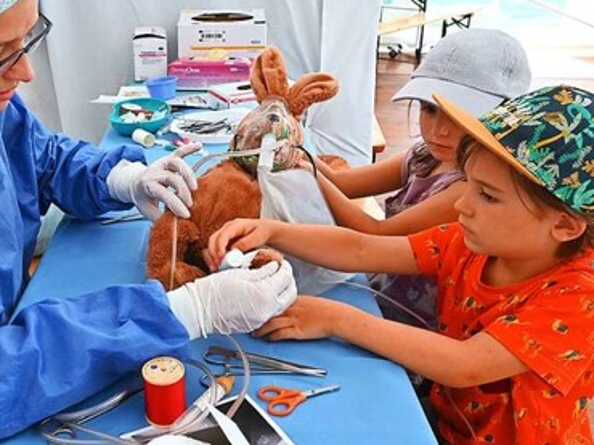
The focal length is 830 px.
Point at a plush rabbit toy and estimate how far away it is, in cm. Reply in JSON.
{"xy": [240, 172], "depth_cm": 132.1}
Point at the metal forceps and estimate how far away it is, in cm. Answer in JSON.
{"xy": [257, 363], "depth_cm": 106.5}
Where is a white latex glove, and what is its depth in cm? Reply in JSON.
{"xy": [235, 299], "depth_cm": 106.4}
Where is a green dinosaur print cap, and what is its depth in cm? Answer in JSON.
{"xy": [564, 145], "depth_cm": 96.9}
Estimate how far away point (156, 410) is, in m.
0.96
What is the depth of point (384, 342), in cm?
107.2
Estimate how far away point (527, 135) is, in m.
0.99
